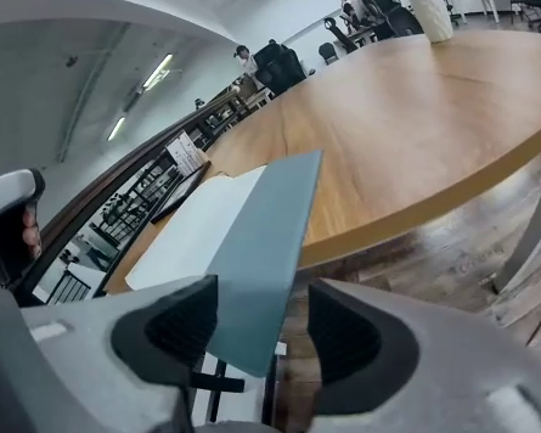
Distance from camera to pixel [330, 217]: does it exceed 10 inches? no
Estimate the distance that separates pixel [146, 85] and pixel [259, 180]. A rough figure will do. roughly 239 inches
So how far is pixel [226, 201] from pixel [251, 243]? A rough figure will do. roughly 4 inches
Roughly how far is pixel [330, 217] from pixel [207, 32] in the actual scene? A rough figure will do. roughly 151 inches
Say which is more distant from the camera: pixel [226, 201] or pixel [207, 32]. pixel [207, 32]
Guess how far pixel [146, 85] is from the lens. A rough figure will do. roughly 146 inches
